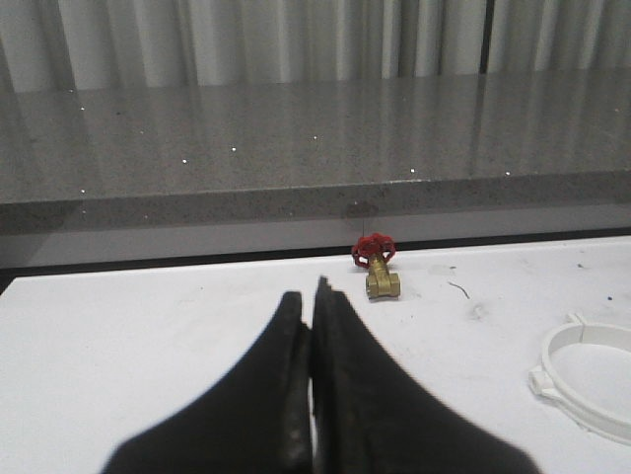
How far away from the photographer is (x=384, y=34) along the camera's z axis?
1097 mm

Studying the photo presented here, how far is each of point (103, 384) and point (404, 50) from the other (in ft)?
3.213

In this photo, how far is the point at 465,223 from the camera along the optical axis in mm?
611

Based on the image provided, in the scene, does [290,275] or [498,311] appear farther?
[290,275]

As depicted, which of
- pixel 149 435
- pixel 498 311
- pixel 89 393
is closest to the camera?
pixel 149 435

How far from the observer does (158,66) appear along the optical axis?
110.7 cm

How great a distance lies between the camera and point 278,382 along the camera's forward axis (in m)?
0.078

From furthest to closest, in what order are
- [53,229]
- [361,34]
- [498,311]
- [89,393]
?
[361,34], [53,229], [498,311], [89,393]

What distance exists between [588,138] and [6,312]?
2.523ft

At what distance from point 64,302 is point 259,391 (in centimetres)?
53.1

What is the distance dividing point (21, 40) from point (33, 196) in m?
0.688

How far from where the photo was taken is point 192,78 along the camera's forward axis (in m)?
1.137

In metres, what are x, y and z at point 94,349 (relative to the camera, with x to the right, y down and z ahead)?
(-0.211, 0.127, 0.463)

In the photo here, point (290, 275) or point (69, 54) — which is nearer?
point (290, 275)

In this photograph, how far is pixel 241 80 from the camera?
3.750 feet

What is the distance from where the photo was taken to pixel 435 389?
16.06 inches

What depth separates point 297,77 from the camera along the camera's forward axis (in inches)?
44.45

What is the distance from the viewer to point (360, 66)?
1.143 metres

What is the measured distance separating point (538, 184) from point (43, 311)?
57.7 cm

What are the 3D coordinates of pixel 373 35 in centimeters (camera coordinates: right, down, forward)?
(13.0, -41.2, 111.2)

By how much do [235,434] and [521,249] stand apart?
613mm

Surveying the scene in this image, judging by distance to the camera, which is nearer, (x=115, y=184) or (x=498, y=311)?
(x=498, y=311)

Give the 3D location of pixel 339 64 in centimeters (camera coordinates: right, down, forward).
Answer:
(5.4, -34.9, 112.6)
